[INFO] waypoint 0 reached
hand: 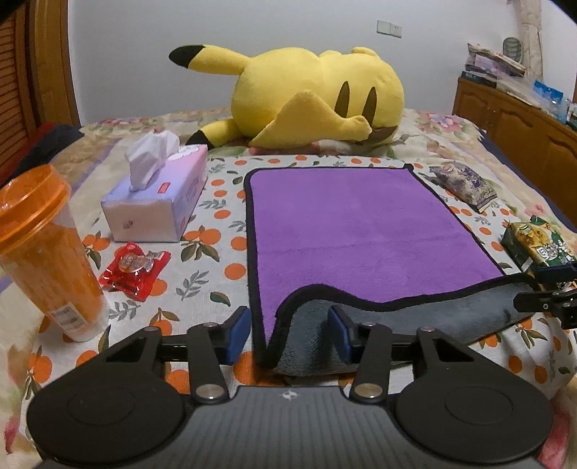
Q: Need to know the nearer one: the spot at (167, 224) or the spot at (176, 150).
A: spot at (167, 224)
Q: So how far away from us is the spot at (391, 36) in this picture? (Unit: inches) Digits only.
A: 45.6
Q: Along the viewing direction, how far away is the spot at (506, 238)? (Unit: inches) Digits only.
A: 11.3
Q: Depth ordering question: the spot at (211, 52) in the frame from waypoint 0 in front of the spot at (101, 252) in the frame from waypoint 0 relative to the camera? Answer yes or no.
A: No.
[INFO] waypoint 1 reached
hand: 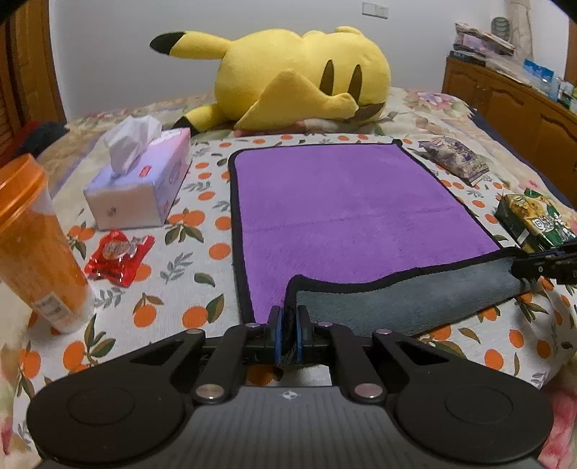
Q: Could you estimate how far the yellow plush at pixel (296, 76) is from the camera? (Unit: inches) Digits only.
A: 14.7
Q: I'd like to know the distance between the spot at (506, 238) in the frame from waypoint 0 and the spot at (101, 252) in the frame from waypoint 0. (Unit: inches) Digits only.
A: 20.4
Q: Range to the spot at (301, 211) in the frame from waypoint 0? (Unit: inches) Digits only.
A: 12.6
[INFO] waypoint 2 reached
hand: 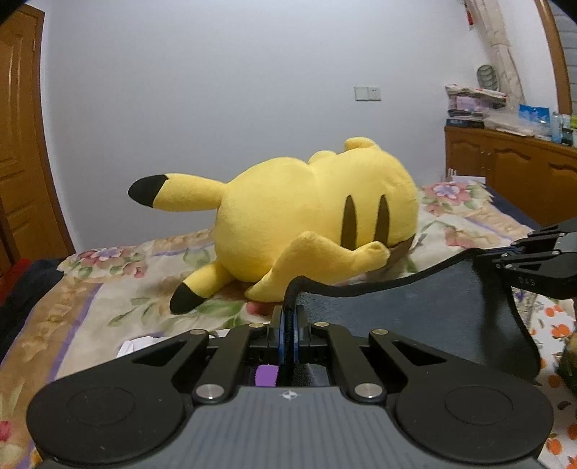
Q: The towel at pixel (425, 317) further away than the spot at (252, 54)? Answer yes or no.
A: No.
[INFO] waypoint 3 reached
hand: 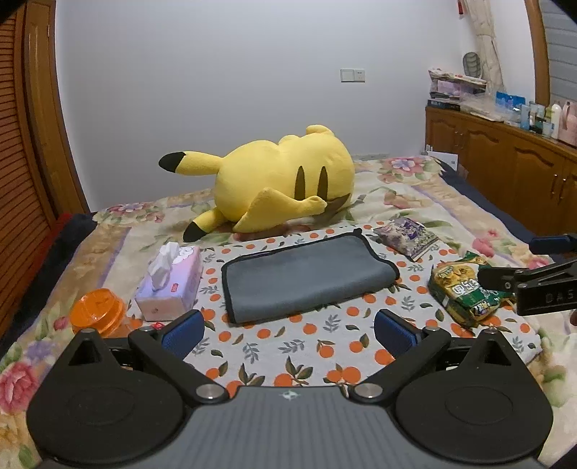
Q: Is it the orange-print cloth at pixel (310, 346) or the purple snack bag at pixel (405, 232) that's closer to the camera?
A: orange-print cloth
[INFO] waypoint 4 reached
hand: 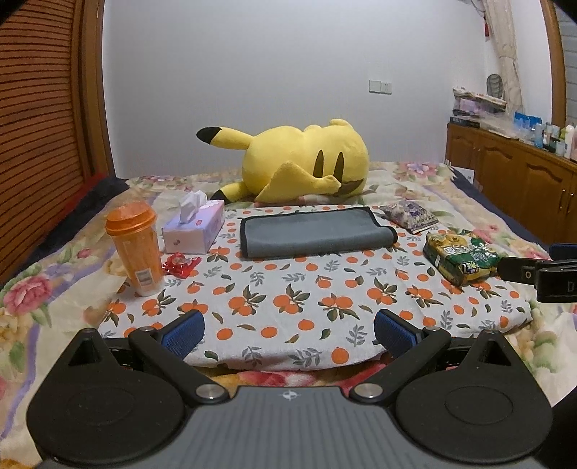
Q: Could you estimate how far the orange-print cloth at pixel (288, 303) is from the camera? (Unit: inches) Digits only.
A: 14.8
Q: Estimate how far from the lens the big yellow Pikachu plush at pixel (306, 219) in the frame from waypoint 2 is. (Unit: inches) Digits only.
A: 16.0
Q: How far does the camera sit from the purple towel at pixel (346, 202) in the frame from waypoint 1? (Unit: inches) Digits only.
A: 11.5
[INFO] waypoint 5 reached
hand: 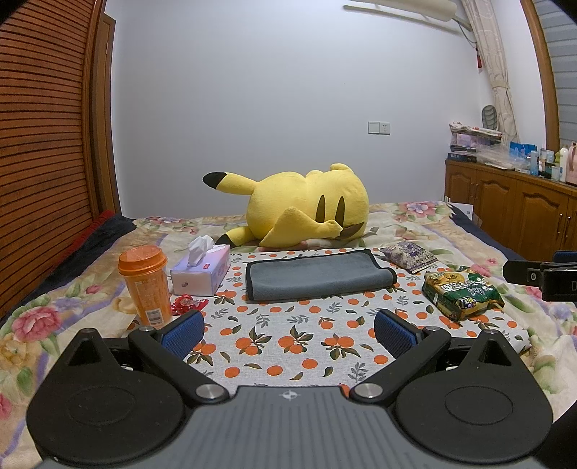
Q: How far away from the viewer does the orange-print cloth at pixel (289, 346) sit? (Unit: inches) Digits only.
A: 14.8
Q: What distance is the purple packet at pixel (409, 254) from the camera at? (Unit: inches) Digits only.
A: 24.1
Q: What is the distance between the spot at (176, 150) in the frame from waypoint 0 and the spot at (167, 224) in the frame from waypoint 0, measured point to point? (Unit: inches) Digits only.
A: 5.0
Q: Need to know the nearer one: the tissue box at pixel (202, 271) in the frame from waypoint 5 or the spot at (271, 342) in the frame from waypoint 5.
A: spot at (271, 342) in the frame from waypoint 5
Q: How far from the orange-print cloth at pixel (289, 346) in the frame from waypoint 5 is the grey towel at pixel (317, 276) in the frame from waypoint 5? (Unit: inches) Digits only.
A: 8.2
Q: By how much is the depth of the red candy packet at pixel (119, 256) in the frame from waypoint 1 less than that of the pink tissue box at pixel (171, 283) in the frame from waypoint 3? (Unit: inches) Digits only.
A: 8.1
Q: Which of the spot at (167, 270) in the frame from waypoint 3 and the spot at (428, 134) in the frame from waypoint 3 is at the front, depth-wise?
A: spot at (167, 270) in the frame from waypoint 3
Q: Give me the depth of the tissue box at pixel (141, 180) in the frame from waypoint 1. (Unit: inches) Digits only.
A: 8.9
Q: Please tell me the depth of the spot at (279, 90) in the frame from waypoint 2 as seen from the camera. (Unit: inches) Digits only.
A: 49.6
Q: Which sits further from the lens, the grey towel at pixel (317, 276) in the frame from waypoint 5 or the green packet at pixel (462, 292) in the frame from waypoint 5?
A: grey towel
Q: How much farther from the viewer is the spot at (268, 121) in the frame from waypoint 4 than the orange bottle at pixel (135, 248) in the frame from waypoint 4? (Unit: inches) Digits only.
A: 51.0
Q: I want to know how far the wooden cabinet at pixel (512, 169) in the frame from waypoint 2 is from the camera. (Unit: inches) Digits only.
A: 40.4
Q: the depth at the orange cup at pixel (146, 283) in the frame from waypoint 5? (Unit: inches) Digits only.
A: 14.1
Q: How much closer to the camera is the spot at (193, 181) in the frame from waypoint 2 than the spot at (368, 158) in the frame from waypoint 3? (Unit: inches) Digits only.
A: 54.3
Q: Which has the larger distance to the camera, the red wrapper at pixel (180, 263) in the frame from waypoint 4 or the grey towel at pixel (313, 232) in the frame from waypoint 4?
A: grey towel
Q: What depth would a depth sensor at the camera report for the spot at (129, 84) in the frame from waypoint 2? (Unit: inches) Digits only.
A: 41.6
